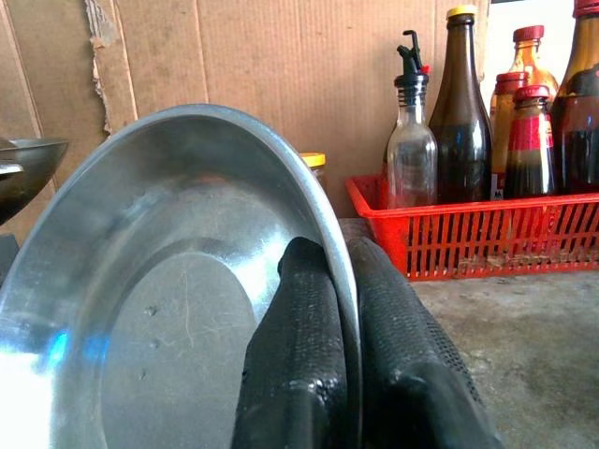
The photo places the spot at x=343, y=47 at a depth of 51.4 cm.
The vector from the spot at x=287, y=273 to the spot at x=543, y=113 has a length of 39.3 cm.
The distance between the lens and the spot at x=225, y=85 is 53.8 cm.
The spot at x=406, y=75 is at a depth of 36.7 cm.
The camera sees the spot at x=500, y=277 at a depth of 36.7 cm.
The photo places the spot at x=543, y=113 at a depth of 36.6 cm.
